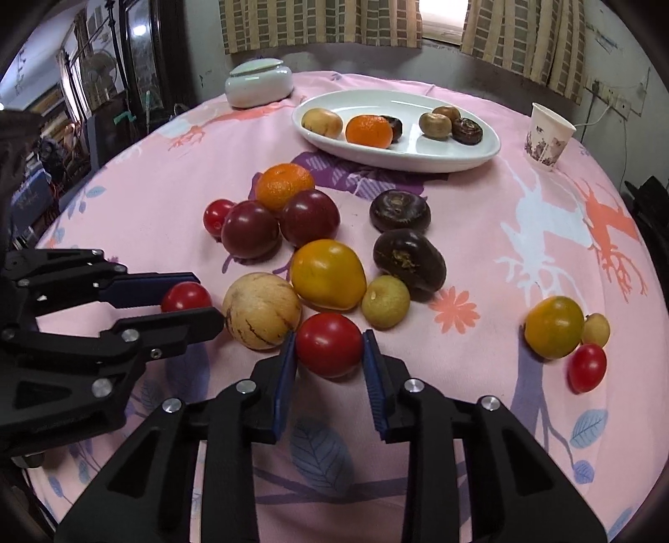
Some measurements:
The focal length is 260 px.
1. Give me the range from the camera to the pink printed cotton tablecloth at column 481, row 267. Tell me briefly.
Looks like 16.0 centimetres.
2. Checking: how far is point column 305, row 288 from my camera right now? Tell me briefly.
Roughly 13.1 centimetres.
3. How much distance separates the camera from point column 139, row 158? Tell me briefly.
Its depth is about 30.6 centimetres.
